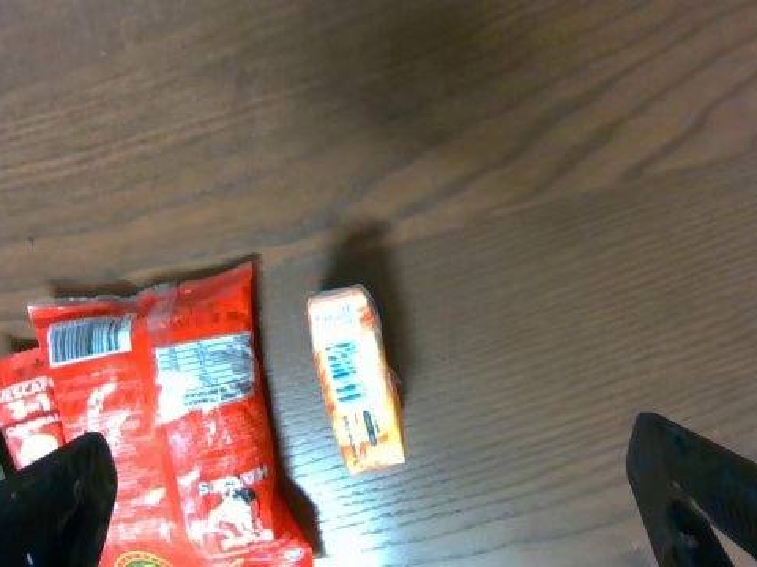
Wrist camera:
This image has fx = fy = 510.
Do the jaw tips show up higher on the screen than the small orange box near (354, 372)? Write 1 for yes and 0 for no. 0.
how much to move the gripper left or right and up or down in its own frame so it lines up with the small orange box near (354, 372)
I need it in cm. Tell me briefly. The gripper should go 0.2 centimeters left and 4.9 centimeters down.
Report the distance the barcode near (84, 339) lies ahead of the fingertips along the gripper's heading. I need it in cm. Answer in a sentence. The forward distance from the fingertips along the gripper's axis to the barcode near (84, 339) is 13.2 centimeters.
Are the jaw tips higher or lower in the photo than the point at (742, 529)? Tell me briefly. In the photo, the jaw tips appear higher than the point at (742, 529).
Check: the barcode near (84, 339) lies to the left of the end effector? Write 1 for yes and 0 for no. 1
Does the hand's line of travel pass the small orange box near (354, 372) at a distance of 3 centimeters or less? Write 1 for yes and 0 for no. 0
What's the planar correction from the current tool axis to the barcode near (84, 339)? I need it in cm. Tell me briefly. The gripper should go 12.8 centimeters left and 5.2 centimeters down.
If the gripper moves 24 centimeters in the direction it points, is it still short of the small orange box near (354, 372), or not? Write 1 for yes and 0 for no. 0
